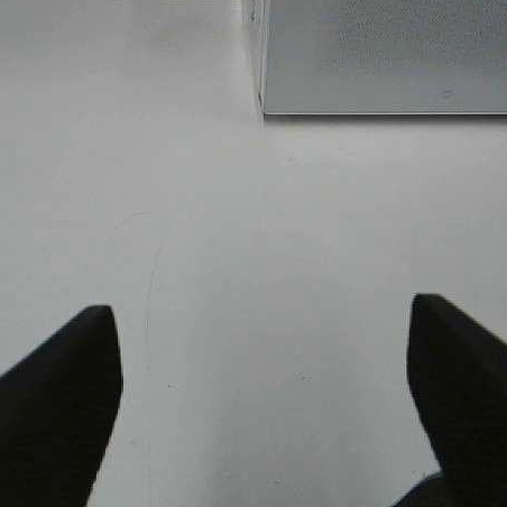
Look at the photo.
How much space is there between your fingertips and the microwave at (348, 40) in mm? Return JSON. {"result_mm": 428}
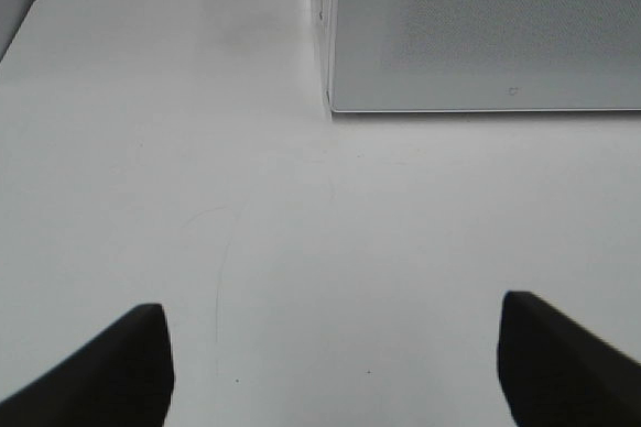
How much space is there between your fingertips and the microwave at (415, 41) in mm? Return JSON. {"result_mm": 412}
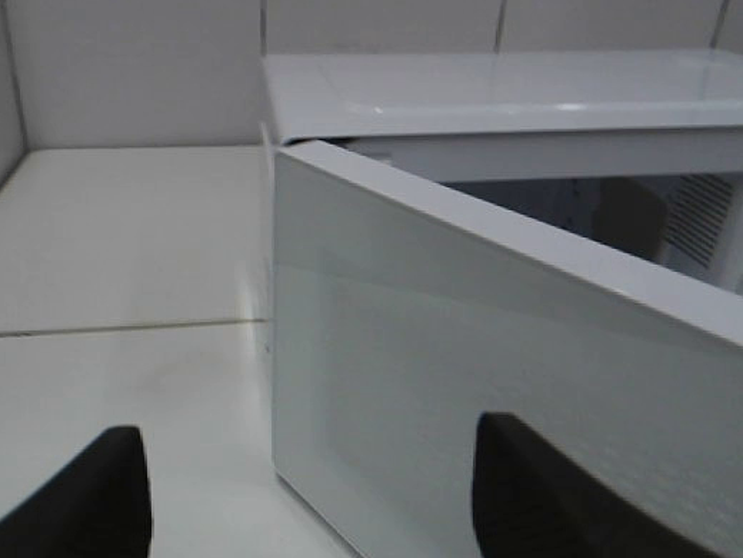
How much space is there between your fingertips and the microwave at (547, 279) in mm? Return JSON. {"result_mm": 164}
